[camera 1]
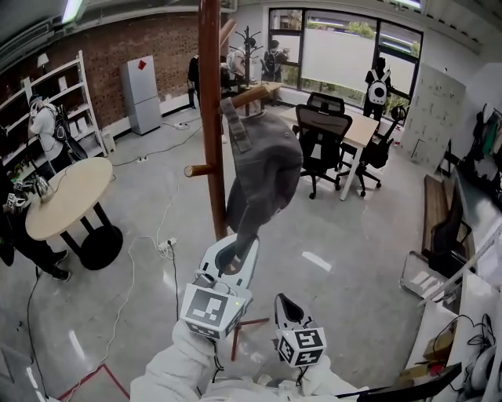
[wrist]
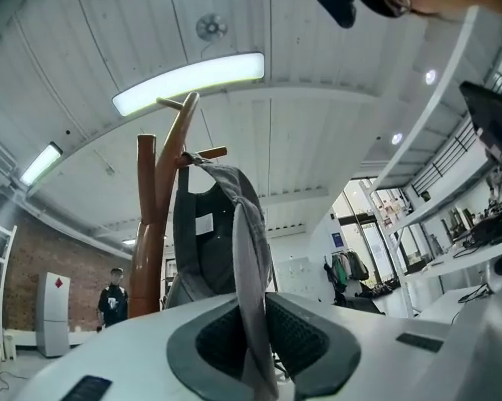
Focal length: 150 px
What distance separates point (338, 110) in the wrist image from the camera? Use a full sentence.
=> Seen from the camera, point (338, 110) in the wrist image lies at a depth of 1.50 metres.
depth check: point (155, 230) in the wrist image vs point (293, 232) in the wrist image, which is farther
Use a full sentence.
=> Of point (155, 230) in the wrist image and point (293, 232) in the wrist image, the camera is farther from point (293, 232) in the wrist image.
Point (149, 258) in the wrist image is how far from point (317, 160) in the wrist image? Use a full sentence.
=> Point (317, 160) in the wrist image and point (149, 258) in the wrist image sit about 2.42 metres from each other.
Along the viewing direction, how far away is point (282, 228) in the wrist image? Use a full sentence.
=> The image puts point (282, 228) in the wrist image at a depth of 4.11 metres.
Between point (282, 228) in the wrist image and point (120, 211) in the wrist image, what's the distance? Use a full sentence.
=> The direct distance between point (282, 228) in the wrist image and point (120, 211) in the wrist image works out to 3.88 metres.
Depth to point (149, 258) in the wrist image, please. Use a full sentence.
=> Point (149, 258) in the wrist image has a depth from the camera of 0.12 metres.
